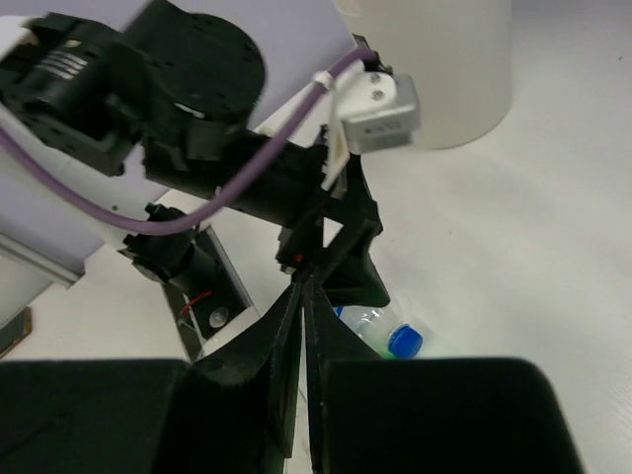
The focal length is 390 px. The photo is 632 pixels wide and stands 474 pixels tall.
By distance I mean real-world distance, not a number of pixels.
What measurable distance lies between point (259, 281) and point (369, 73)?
1.214 ft

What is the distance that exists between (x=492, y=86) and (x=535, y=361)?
29.6cm

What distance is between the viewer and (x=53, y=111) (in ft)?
0.70

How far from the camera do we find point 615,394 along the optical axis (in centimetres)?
29.7

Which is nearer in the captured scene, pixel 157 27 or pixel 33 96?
pixel 157 27

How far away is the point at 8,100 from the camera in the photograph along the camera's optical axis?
22.0 centimetres

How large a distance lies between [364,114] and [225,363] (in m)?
0.16

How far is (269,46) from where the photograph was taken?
71.3 cm

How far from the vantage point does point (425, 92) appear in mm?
441

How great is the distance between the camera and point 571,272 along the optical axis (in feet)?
1.18

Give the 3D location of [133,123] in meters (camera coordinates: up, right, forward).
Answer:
(0.066, -0.105, 0.220)

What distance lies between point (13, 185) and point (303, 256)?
2.088ft

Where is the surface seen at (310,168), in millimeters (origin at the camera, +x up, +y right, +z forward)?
(47, -5, 258)

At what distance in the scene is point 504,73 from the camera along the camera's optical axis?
0.43 meters

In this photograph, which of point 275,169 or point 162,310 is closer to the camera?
point 275,169

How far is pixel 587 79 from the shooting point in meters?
0.47

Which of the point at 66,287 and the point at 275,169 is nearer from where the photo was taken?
the point at 275,169
